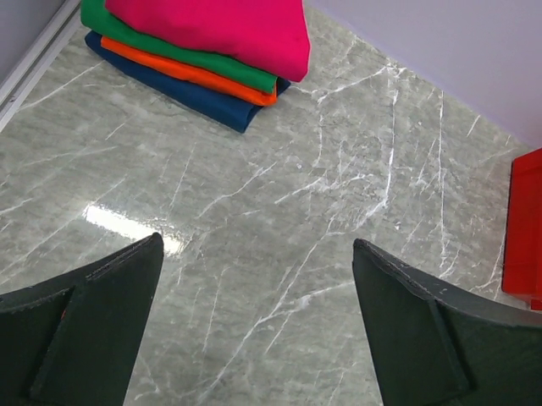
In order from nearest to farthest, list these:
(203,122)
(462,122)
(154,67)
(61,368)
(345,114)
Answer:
(61,368) → (154,67) → (203,122) → (345,114) → (462,122)

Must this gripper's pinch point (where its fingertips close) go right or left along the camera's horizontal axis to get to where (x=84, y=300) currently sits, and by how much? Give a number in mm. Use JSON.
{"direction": "left", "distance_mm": 44}

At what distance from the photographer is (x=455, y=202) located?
55.0 cm

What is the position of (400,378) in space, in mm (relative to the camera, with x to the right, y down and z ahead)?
(38, 50, 95)

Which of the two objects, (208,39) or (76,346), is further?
(208,39)

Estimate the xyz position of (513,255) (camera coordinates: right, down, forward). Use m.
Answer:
(0.404, 0.083, 0.543)

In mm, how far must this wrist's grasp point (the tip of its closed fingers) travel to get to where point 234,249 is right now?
262

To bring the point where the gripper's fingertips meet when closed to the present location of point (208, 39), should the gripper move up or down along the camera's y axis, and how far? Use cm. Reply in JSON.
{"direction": "up", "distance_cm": 19.2}

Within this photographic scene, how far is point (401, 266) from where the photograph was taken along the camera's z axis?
106mm

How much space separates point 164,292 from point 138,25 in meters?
0.284

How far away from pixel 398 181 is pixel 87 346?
0.502 meters

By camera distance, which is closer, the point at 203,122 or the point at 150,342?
the point at 150,342

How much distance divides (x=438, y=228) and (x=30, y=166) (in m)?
0.557

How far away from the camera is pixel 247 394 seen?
37.4cm

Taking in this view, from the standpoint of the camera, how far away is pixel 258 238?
1.376 feet

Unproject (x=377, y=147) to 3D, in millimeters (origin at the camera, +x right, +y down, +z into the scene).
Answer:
(168, -90, 518)

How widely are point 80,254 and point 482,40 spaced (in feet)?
2.064

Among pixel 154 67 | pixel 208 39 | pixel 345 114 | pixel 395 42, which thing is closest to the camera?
pixel 208 39

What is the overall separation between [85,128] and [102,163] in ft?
0.149

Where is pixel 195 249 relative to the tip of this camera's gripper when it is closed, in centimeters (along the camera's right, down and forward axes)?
(-8.2, 3.4, 24.1)

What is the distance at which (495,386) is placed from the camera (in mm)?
59

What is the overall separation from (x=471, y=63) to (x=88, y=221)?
617 mm

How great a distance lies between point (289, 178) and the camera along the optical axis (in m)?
0.453

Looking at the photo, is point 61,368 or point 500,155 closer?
point 61,368

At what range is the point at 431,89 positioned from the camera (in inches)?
23.25

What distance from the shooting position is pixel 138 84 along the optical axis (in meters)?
0.410

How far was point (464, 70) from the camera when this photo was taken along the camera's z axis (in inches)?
21.98
